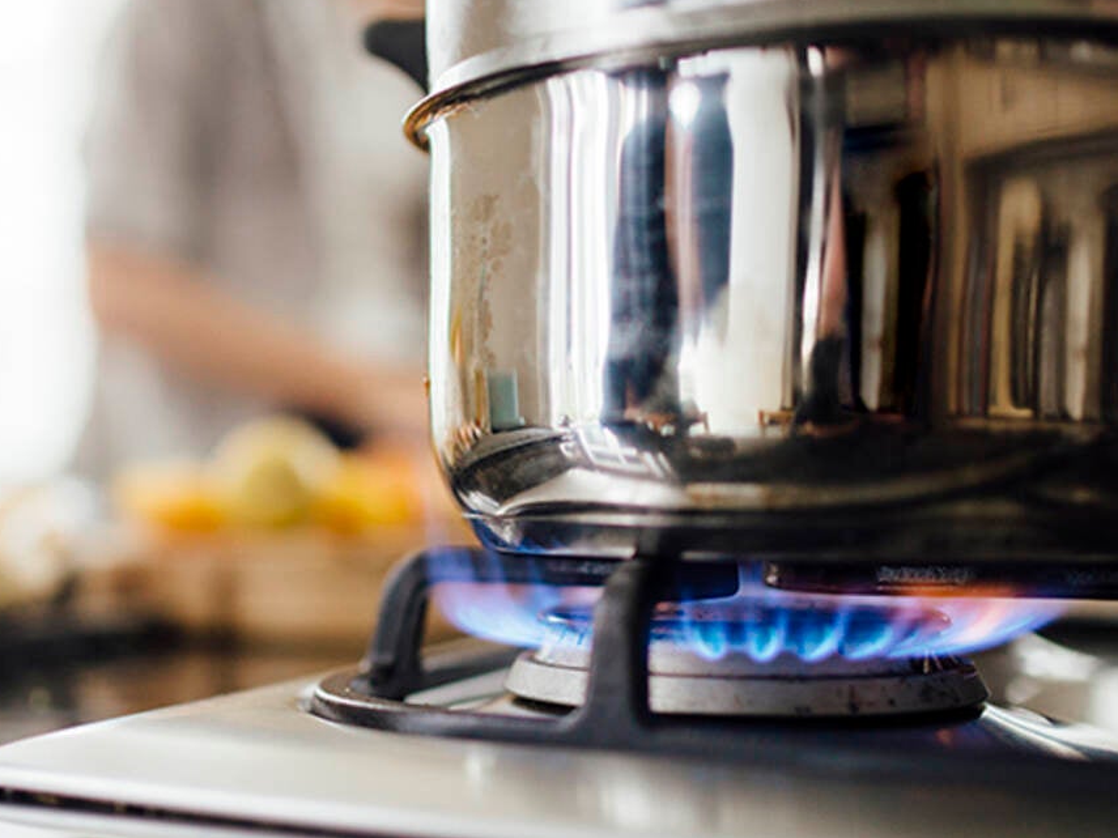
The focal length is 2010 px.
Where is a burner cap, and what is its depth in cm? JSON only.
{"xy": [745, 673], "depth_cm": 38.4}
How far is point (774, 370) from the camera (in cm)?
36.7
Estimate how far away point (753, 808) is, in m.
0.360
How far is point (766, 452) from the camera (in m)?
0.368
